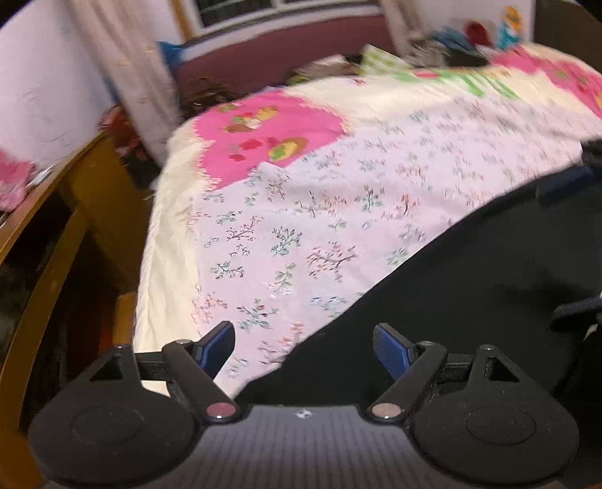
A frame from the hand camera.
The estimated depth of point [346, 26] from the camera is 150 centimeters.
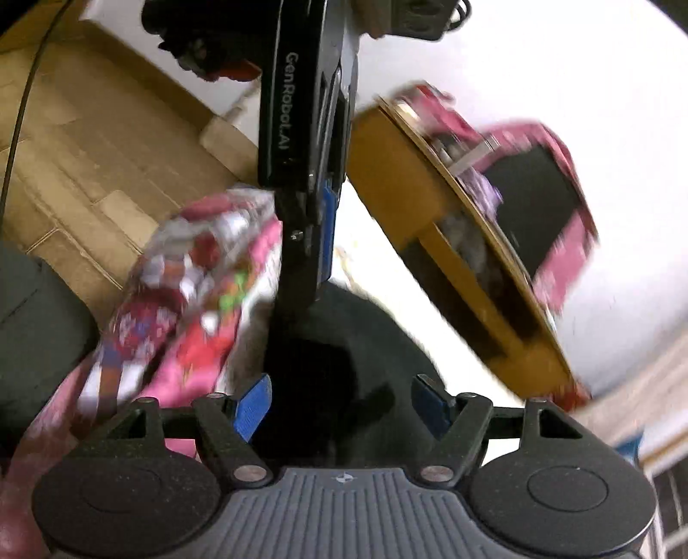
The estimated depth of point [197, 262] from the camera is 24 centimeters.
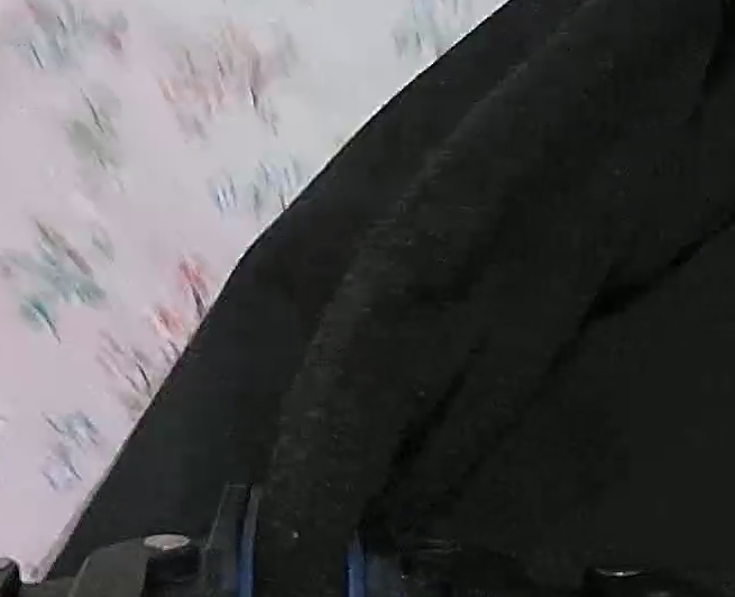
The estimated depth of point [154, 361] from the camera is 26 centimeters.
